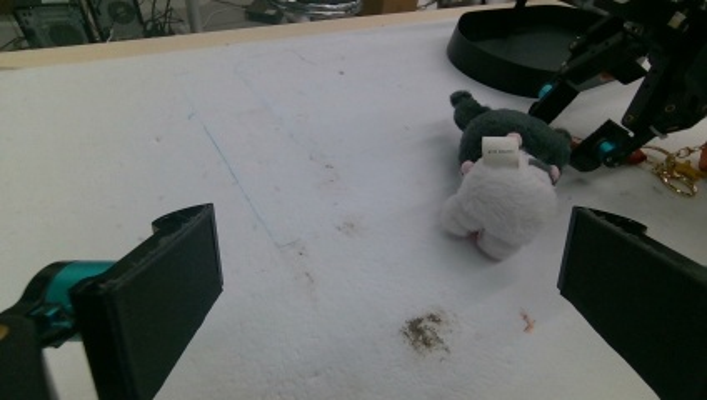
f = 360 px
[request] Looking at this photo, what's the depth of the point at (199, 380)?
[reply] about 148 mm
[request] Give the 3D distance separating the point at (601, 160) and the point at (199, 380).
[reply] about 286 mm
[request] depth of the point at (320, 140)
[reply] about 272 mm
